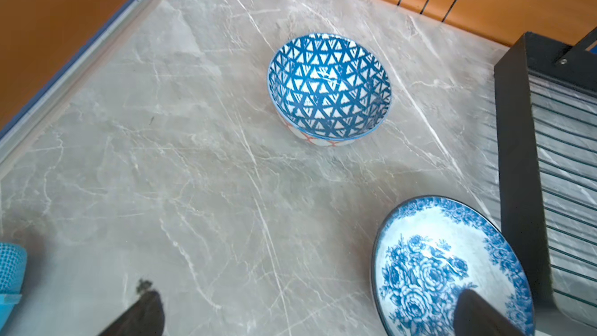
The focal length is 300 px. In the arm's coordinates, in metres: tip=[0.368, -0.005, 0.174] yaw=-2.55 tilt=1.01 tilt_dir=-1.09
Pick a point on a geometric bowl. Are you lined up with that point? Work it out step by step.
Geometric bowl: at (329, 87)
Spot straight below the gripper: (272, 320)
Offset right in the picture ≈ 0.050 m
Offset up in the picture ≈ 0.207 m
Picture right, in the arm's axes = (cos(yaw), sin(yaw)) = (cos(-2.55), sin(-2.55)) = (-0.830, -0.558)
Picture up, in the arm's axes = (-sin(yaw), cos(yaw)) = (0.558, -0.830)
Move = offset right × picture right + offset up × picture up = 0.050 × (-0.830, -0.558) + 0.207 × (0.558, -0.830) = (0.074, -0.200) m
New position = tip + move = (0.368, -0.005) + (0.074, -0.200) = (0.442, -0.205) m
Distance to move = √(0.074² + (-0.200)²) = 0.213 m
Lined up (within 0.02 m)? 0.213 ≥ 0.02, so no
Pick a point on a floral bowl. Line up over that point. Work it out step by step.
Floral bowl: at (426, 282)
Spot straight below the gripper: (272, 320)
Offset right in the picture ≈ 0.129 m
Offset up in the picture ≈ 0.025 m
Picture right, in the arm's axes = (cos(yaw), sin(yaw)) = (cos(-2.55), sin(-2.55)) = (-0.830, -0.558)
Picture up, in the arm's axes = (-sin(yaw), cos(yaw)) = (0.558, -0.830)
Move = offset right × picture right + offset up × picture up = 0.129 × (-0.830, -0.558) + 0.025 × (0.558, -0.830) = (-0.093, -0.093) m
New position = tip + move = (0.368, -0.005) + (-0.093, -0.093) = (0.275, -0.098) m
Distance to move = √((-0.093)² + (-0.093)²) = 0.132 m
Lined up to begin with (within 0.02 m)? 0.132 ≥ 0.02, so no
